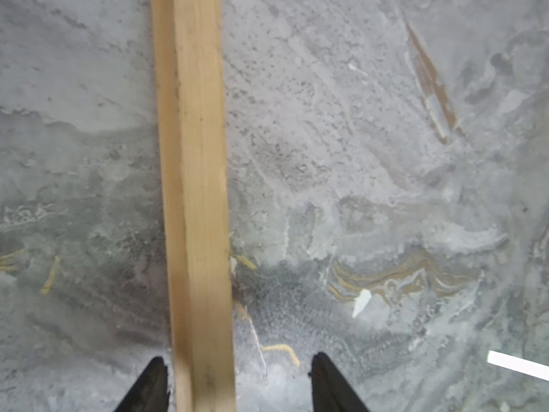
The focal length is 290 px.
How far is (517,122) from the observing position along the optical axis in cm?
16.0

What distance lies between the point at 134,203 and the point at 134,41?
0.051m

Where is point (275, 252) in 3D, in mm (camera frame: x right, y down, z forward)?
(-1, 18, 119)

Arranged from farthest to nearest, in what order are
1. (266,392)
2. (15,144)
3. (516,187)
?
1. (516,187)
2. (266,392)
3. (15,144)

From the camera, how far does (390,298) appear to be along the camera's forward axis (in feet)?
0.469

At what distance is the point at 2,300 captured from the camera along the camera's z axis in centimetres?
8.6

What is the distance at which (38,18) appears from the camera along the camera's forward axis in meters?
0.082

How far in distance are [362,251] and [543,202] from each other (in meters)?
0.110

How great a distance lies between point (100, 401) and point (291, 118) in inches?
4.79

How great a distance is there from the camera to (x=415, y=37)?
0.133 m

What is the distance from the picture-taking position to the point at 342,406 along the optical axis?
7.3cm

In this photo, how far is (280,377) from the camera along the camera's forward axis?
0.126m

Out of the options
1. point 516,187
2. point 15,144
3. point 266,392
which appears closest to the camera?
point 15,144

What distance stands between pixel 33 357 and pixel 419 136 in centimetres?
17.2

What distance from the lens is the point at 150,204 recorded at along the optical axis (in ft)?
0.327

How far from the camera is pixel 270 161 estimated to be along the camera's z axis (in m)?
0.115

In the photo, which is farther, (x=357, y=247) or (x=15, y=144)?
(x=357, y=247)

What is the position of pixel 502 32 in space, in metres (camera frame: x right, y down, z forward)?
(0.104, -0.075, 0.150)

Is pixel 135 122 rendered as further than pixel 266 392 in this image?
No

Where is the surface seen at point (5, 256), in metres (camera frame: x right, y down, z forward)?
(-0.087, 0.015, 0.085)

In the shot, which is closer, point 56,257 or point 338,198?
point 56,257

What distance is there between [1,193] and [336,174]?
120 millimetres

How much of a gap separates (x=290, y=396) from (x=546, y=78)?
190 mm
